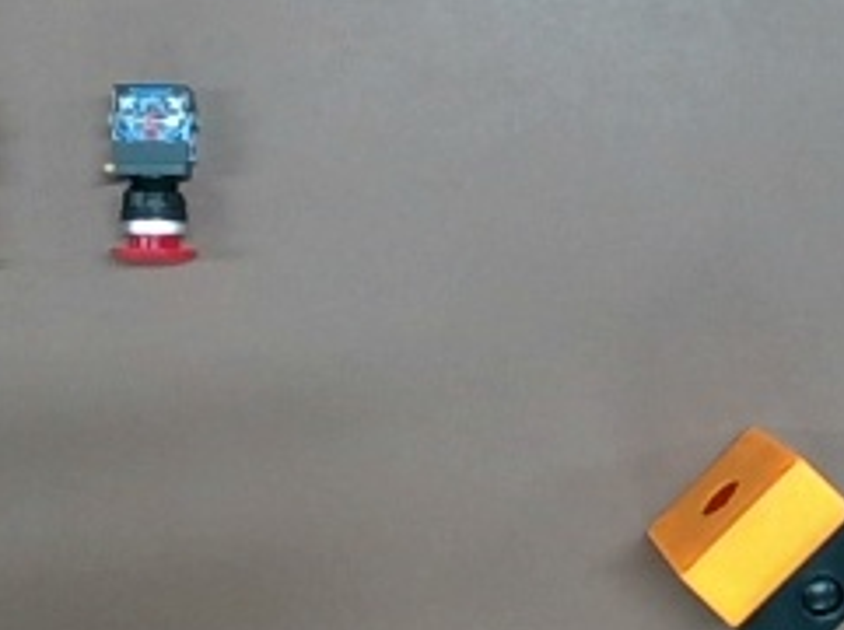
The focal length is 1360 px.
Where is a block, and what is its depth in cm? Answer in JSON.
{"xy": [761, 537], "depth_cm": 57.1}
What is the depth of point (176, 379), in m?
0.643
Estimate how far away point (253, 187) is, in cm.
63.0
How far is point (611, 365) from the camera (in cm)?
64.1
